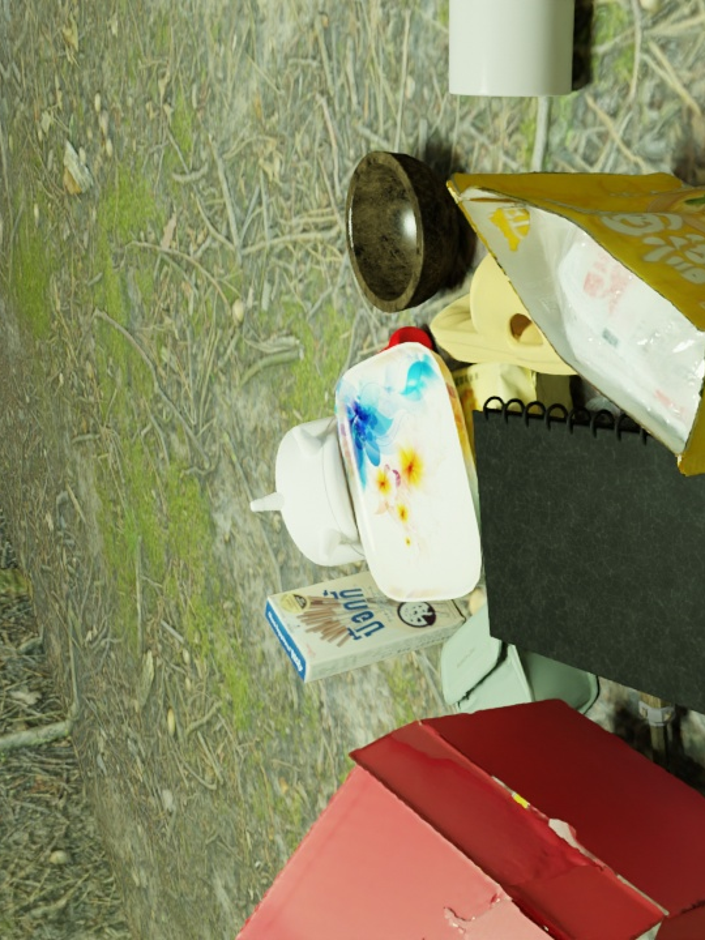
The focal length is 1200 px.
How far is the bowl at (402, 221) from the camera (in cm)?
92.5
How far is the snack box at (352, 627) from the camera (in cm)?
101.4
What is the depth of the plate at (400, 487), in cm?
89.6
